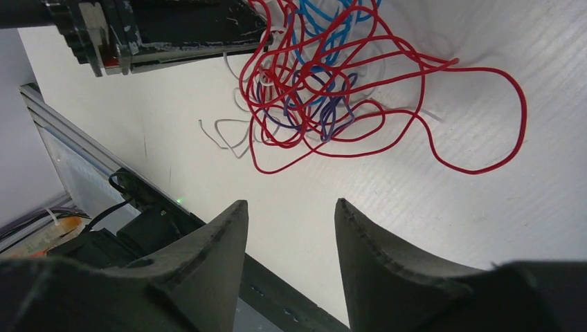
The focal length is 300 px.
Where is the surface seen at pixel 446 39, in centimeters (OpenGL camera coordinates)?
(7.8, 6.3, -14.9)

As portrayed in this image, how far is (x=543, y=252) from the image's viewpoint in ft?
0.605

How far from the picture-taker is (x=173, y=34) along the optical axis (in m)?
0.136

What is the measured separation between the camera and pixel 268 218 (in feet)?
1.021

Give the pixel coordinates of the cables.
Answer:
[311,90]

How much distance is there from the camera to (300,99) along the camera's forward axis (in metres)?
0.205

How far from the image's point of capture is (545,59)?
13.4 centimetres

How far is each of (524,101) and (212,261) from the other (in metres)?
0.163

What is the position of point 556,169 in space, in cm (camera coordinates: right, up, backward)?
(14.1, -0.2, -15.5)

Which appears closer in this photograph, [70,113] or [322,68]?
[322,68]

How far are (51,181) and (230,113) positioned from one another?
0.569 meters

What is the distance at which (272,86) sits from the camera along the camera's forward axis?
21.4 centimetres

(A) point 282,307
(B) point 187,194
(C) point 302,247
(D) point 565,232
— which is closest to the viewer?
(D) point 565,232

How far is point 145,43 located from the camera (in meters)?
0.128

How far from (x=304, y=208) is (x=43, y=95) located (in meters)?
0.419

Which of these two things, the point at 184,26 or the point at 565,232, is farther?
the point at 565,232

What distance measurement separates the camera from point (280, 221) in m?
0.304

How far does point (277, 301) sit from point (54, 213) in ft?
1.786
